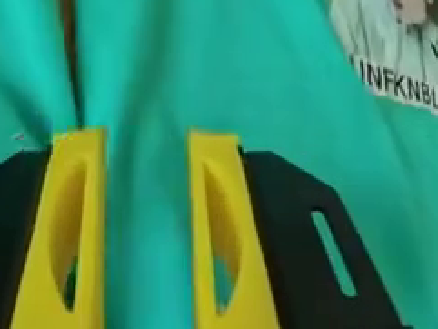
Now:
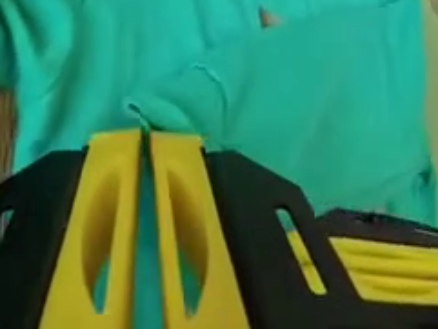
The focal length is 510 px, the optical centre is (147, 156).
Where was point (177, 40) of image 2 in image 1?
out of view
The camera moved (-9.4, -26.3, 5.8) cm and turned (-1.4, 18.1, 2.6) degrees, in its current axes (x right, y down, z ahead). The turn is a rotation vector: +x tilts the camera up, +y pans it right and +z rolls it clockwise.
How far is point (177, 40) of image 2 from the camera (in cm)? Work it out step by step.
In image 1: out of view, so can't triangulate
Estimated depth ≈ 32.1 cm
